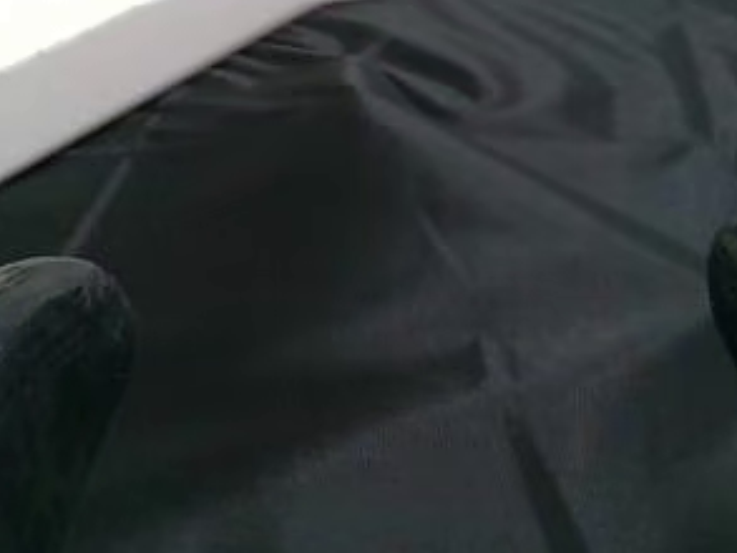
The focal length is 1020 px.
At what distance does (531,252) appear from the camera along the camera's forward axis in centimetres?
24.0

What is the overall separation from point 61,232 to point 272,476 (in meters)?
0.121

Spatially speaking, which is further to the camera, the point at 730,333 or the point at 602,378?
the point at 602,378

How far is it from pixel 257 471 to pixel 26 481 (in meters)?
0.114

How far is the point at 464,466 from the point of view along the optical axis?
186 millimetres

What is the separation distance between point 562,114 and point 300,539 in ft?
0.577

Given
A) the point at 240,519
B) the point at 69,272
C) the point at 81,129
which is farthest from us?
the point at 81,129

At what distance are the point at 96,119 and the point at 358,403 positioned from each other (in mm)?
167

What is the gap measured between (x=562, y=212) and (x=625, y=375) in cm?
6.3

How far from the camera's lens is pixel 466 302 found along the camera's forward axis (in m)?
0.224

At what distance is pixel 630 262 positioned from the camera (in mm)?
234

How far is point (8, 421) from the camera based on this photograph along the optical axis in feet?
0.242

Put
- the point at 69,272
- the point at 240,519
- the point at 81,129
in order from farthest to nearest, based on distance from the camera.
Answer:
the point at 81,129
the point at 240,519
the point at 69,272

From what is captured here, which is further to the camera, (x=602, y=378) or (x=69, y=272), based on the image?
(x=602, y=378)

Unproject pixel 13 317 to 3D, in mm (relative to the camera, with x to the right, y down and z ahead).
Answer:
(-28, 3, 80)

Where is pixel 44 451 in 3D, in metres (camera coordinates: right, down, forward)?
(-0.025, 0.014, 0.080)

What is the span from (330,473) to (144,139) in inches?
6.54

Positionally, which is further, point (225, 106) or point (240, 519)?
point (225, 106)

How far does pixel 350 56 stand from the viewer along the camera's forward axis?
36.9 centimetres

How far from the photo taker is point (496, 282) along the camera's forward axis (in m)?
0.230

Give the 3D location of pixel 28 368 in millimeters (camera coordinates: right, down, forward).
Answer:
(-26, 7, 78)

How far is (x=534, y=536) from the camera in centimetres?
17.2

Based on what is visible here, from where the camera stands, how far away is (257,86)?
34.9 centimetres
